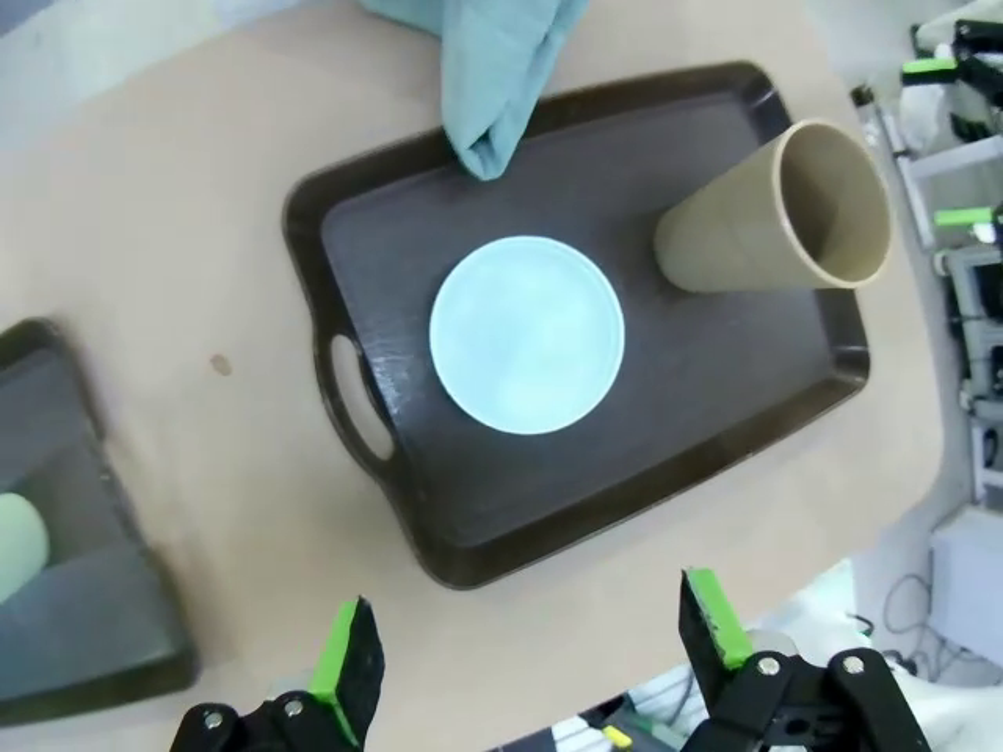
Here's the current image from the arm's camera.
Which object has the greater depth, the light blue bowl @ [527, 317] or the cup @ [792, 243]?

The light blue bowl

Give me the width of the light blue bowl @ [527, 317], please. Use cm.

12.4 centimetres

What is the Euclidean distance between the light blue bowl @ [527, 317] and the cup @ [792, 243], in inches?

6.3 inches

